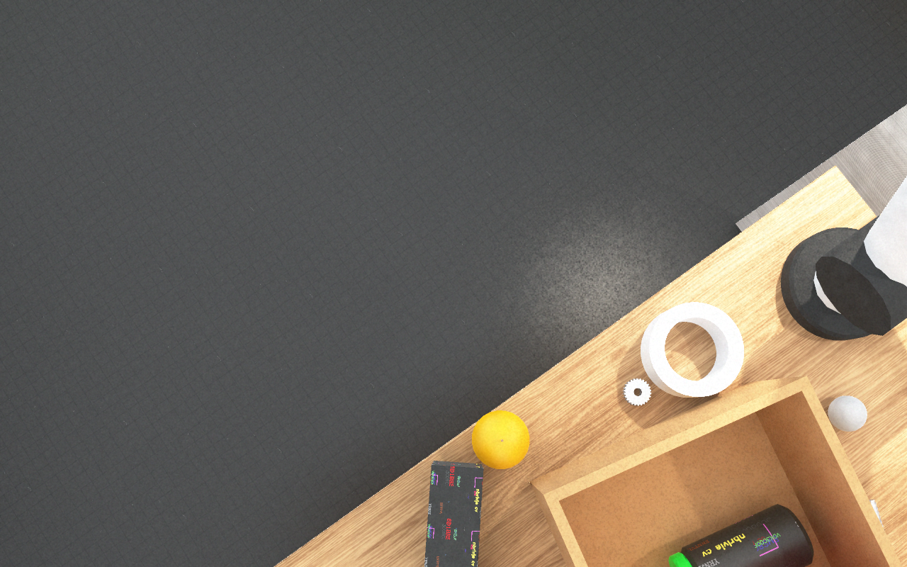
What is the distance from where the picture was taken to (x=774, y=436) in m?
0.997

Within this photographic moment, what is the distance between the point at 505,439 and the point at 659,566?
0.809 ft

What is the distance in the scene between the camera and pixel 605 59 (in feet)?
5.998

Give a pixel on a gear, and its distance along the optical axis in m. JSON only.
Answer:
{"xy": [643, 392], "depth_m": 1.022}

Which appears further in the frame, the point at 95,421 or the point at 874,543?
the point at 95,421

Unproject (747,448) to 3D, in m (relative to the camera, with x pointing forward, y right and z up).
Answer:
(1.019, 0.358, -0.202)

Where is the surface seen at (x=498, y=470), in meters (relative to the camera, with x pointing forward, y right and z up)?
(1.020, 0.055, -0.228)

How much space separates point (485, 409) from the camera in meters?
1.712

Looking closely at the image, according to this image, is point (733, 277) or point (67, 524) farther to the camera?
point (67, 524)

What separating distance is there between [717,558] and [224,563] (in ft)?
3.543

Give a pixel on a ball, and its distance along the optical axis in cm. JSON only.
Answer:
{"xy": [847, 413], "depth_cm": 98.7}

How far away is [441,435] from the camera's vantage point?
1705 mm

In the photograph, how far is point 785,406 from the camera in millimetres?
925

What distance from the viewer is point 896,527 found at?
1.006m

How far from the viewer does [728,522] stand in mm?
1005

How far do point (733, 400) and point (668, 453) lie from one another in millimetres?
125

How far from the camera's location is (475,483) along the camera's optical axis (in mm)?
928

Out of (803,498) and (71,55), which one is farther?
(71,55)

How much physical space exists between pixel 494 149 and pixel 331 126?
356 mm
